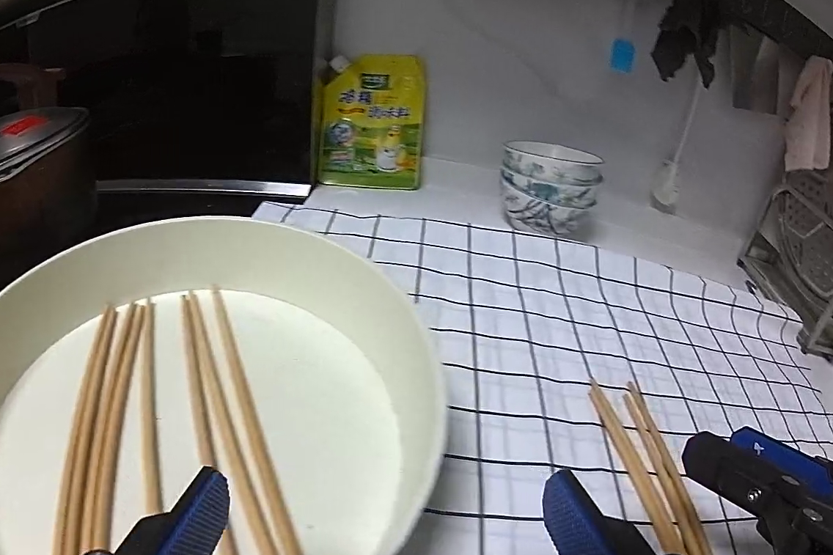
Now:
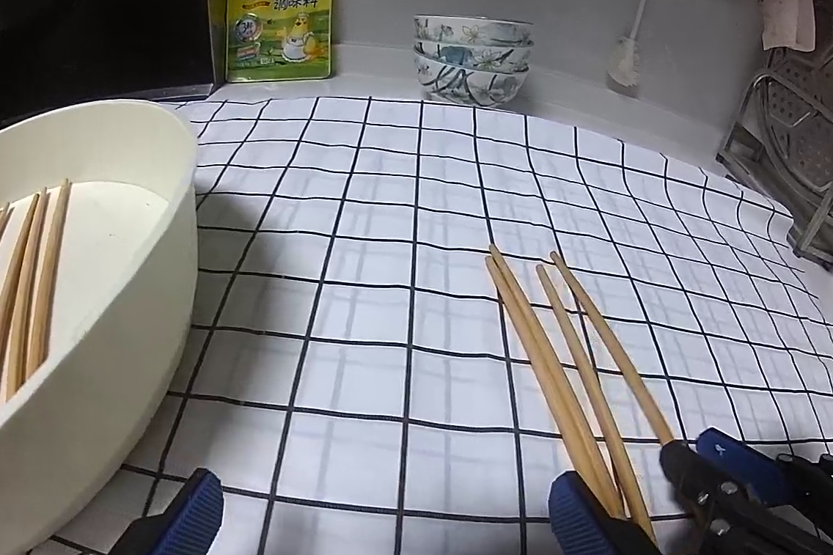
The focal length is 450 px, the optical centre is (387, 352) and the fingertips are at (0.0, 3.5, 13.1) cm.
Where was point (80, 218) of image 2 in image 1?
[248, 332]
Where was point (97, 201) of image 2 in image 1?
[260, 316]
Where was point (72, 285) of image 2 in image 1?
[274, 405]
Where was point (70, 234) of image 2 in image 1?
[245, 349]
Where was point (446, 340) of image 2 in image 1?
[574, 460]
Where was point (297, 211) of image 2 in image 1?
[439, 342]
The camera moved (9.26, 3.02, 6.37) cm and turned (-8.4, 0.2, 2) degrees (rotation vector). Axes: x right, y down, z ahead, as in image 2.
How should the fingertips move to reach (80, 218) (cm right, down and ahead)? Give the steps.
In image 1: (248, 332)
Lens distortion: too large to triangulate
Depth: about 21.7 cm
Right of the camera: about -18.6 cm
Down from the camera: about -8.1 cm
From the fingertips = (right, down, depth) - fingertips = (-18.6, -8.1, 21.7) - (0.0, 3.5, 13.1) = (-18.6, -11.6, 8.6) cm
Between the fingers? no
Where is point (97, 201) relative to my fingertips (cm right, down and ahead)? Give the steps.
In image 1: (260, 316)
Lens distortion: too large to triangulate
Depth: about 22.6 cm
Right of the camera: about -18.1 cm
Down from the camera: about -9.4 cm
From the fingertips = (right, down, depth) - fingertips = (-18.1, -9.4, 22.6) - (0.0, 3.5, 13.1) = (-18.1, -12.9, 9.5) cm
Between the fingers? no
